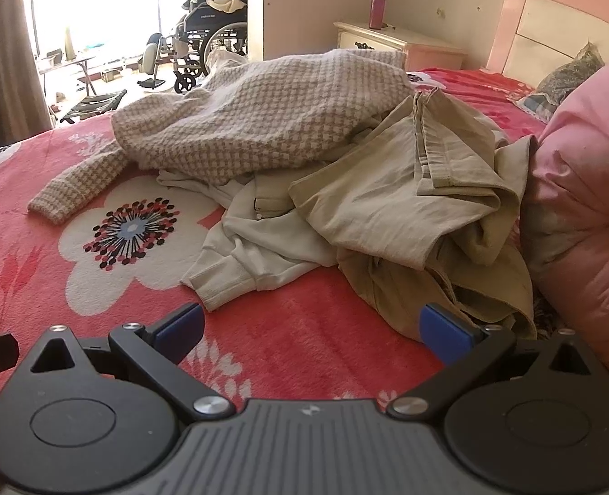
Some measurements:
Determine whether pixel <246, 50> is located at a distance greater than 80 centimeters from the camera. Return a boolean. true
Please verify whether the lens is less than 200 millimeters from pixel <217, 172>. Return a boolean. false
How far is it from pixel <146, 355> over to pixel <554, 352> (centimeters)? 10.7 centimeters
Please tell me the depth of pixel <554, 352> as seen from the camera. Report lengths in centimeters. 6.9 centimeters
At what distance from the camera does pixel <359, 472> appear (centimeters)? 4.3 centimeters
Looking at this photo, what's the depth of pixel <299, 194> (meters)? 0.364 meters
